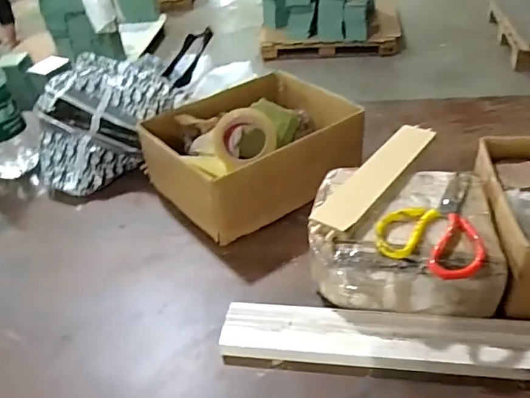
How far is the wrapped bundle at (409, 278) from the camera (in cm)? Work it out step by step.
Endpoints: (308, 243), (500, 243)
Actual size ≈ 26.5 cm
Size in pixels = 500 - 308 = 192 px
Focal length ≈ 480 px
Distance = focal length × actual size / size in pixels = 480 × 26.5 / 192 = 66.2 cm
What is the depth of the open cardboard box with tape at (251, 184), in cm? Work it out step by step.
Endpoints: (163, 196), (361, 106)
Actual size ≈ 38.7 cm
Size in pixels = √((361 - 163)² + (196 - 106)²) = 217 px
Distance = focal length × actual size / size in pixels = 480 × 38.7 / 217 = 85.6 cm
